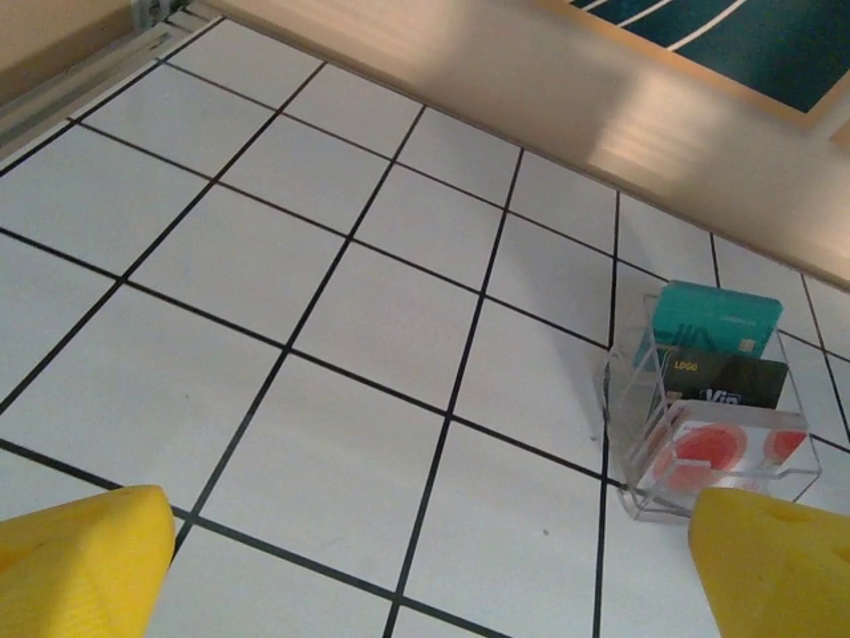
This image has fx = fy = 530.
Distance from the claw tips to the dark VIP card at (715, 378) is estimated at 27 cm.
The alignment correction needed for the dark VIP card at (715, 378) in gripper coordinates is 17 cm right and 9 cm down.
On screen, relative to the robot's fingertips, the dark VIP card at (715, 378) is higher.
